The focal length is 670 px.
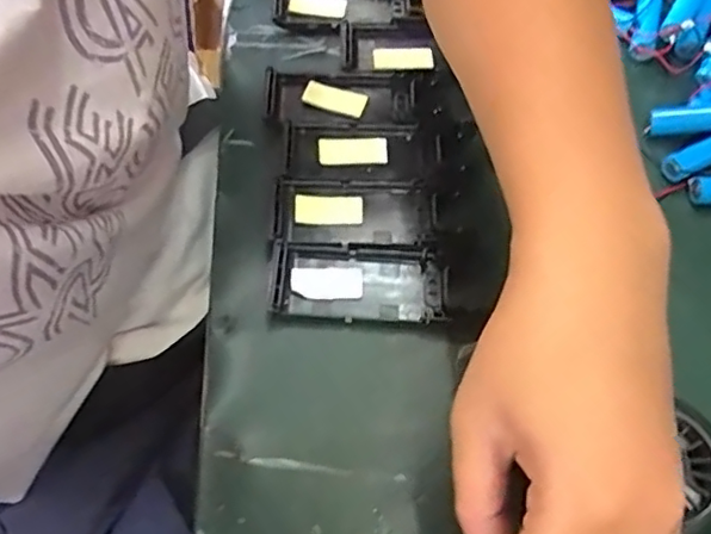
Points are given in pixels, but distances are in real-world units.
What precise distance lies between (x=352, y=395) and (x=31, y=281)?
142 millimetres

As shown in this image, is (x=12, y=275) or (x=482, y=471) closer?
(x=482, y=471)

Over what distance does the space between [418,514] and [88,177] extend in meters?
0.190

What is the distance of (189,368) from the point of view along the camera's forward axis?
408 millimetres

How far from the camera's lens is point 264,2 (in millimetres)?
421

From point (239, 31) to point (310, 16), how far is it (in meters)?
0.046

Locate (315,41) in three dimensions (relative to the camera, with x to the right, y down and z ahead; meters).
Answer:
(-0.024, -0.138, 0.407)

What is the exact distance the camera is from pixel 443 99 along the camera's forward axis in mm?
374

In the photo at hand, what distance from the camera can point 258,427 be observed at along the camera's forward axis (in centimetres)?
29.5

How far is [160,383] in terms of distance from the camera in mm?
408

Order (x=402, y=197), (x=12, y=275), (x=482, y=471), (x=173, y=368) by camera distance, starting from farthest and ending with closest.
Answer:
(x=173, y=368) → (x=402, y=197) → (x=12, y=275) → (x=482, y=471)

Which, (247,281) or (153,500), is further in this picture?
(153,500)

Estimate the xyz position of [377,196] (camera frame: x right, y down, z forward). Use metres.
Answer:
(0.012, -0.037, 0.350)

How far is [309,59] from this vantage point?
0.400m

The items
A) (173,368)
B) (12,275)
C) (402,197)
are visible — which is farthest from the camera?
(173,368)

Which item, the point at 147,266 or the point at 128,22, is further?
the point at 147,266

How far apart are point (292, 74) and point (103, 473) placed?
0.258m

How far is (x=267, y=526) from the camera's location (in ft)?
0.909

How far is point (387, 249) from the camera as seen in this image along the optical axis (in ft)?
1.086

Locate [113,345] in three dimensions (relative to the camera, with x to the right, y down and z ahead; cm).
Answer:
(-13.3, 4.3, 36.9)

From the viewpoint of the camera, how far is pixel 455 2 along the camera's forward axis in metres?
0.277

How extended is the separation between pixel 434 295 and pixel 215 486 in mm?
134

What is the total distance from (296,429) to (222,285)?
7.9 centimetres
